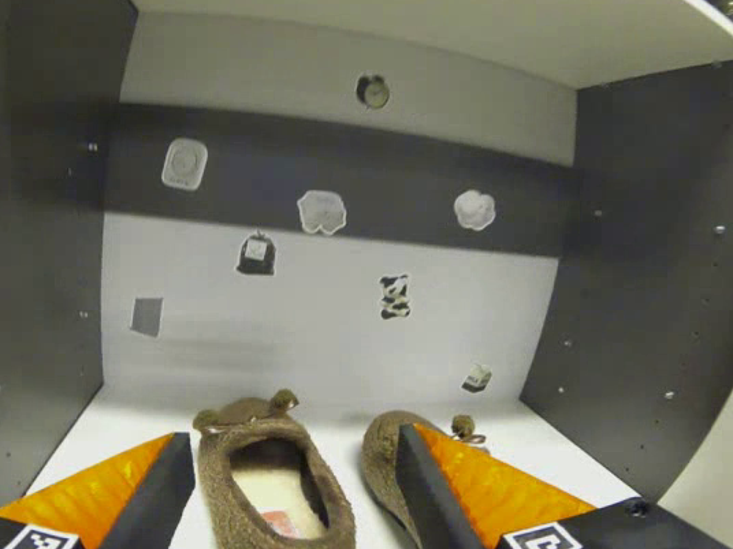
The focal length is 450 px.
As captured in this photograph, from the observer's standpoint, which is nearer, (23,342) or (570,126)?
(23,342)

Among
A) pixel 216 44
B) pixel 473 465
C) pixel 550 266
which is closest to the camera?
pixel 473 465

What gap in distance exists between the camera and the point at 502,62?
0.398 m

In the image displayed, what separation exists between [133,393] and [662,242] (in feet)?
1.829

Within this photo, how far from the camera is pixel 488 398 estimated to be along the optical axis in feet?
1.716

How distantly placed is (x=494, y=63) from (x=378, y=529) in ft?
1.629

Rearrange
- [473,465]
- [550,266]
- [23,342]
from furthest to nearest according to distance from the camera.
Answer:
[550,266] → [23,342] → [473,465]

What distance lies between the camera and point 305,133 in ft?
1.249

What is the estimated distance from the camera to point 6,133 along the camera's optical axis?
15.9 cm

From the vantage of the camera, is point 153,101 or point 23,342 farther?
point 153,101

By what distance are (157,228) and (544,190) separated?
16.19 inches

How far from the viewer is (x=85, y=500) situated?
0.086 meters

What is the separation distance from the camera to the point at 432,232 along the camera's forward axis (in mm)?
440

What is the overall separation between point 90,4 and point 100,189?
189 millimetres

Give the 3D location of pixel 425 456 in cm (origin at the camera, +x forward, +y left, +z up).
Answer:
(13.4, -2.2, -6.9)

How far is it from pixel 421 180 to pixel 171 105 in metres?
0.254

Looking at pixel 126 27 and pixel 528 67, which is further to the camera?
pixel 528 67

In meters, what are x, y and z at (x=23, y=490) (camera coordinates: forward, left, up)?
(0.200, 0.227, -0.184)

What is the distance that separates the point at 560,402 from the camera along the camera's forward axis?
1.517ft

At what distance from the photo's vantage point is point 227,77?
0.346m

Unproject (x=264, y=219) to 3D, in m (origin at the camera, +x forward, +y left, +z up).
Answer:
(0.397, 0.095, 0.059)

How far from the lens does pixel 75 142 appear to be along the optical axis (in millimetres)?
256

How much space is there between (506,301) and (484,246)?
0.081 metres
